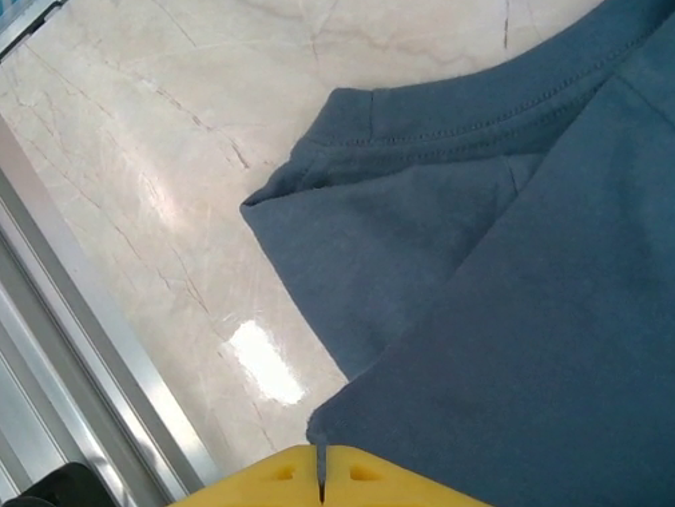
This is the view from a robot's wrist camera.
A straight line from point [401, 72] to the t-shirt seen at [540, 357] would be 11.3 cm long.
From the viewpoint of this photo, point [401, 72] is 19.5 cm away.
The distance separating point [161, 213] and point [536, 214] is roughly 14.3 cm.
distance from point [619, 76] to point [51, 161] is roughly 22.0 cm
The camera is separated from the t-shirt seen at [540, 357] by 18.3 cm.
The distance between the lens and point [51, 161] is 22.1 cm.
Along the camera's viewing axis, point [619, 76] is 17.9 cm out.
